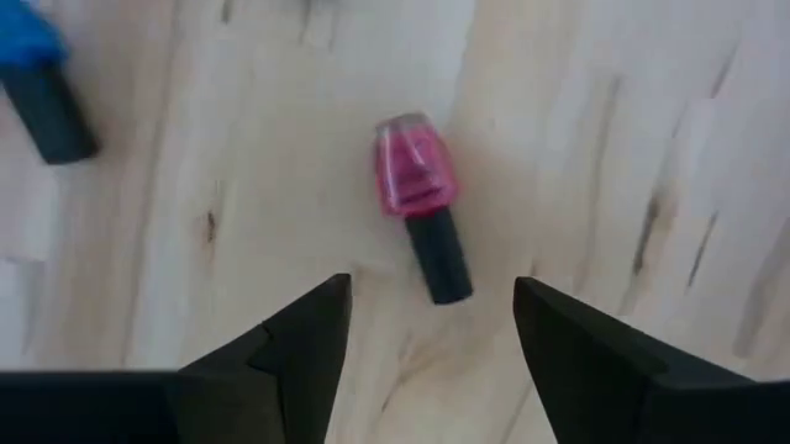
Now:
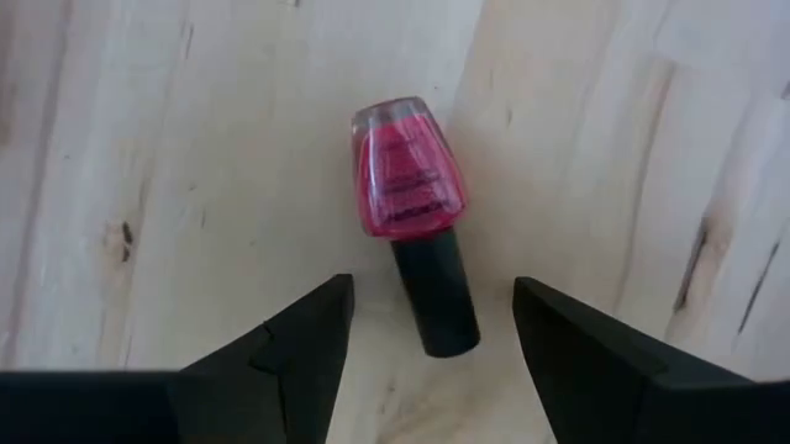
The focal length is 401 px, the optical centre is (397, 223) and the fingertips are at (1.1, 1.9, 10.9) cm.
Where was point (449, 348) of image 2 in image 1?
[450, 296]
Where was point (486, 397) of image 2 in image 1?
[484, 339]
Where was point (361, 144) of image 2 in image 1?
[380, 148]
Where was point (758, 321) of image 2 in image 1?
[704, 277]
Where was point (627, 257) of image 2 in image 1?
[591, 229]
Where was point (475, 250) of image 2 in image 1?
[469, 223]
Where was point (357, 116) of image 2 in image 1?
[377, 126]
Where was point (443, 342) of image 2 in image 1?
[444, 291]
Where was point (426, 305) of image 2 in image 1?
[431, 266]
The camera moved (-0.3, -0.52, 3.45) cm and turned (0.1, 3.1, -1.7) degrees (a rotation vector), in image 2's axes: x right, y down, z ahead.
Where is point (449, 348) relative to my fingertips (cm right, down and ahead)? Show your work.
Match in image 1: (450, 296)
Lens distortion: small
Corrected for the turn = (450, 296) rotated by (-0.1, -3.1, 1.7) degrees = (426, 298)
Disparity in y = 298 − 348 = -50 px
Pixels from centre = 298 − 223 = 75 px
Depth = (focal length × move down − pixels from centre × move ahead) / disparity = (401 × (-0.52) − 75 × 3.45) / (-50) = (-208.52 − 258.75) / (-50) = -467.27 / (-50) = 9.3 cm
Right of the camera = (x − centre x) × depth / focal length = (449 − 397) × 9.3 / 401 = 1.2 cm
Down from the camera = (y − centre y) × depth / focal length = (348 − 223) × 9.3 / 401 = 2.9 cm
From the fingertips = (right, down, depth) − fingertips = (1.2, 2.9, 9.3) − (1.1, 1.9, 10.9) = (0.1, 1.0, -1.6) cm
If I closed now, would that point be between the fingertips? yes
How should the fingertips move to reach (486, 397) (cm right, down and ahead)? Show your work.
Match in image 1: (484, 339)
Lens distortion: small
Corrected for the turn = (484, 339) rotated by (-0.1, -3.1, 1.7) degrees = (458, 341)
Disparity in y = 341 − 397 = -56 px
Pixels from centre = 341 − 223 = 118 px
Depth = (focal length × move down − pixels from centre × move ahead) / disparity = (401 × (-0.52) − 118 × 3.45) / (-56) = (-208.52 − 407.1) / (-56) = -615.62 / (-56) = 11.0 cm
Right of the camera = (x − centre x) × depth / focal length = (486 − 397) × 11.0 / 401 = 2.4 cm
Down from the camera = (y − centre y) × depth / focal length = (397 − 223) × 11.0 / 401 = 4.8 cm
From the fingertips = (right, down, depth) − fingertips = (2.4, 4.8, 11.0) − (1.1, 1.9, 10.9) = (1.3, 2.9, 0.1) cm
If I closed now, would that point be between the fingertips? no
